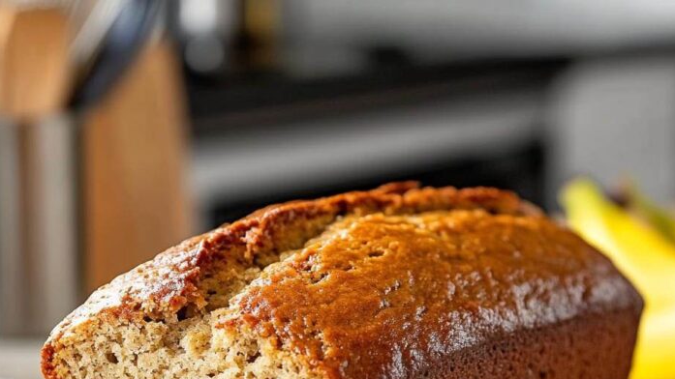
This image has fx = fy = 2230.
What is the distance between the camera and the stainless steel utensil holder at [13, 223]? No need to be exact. 154 cm.
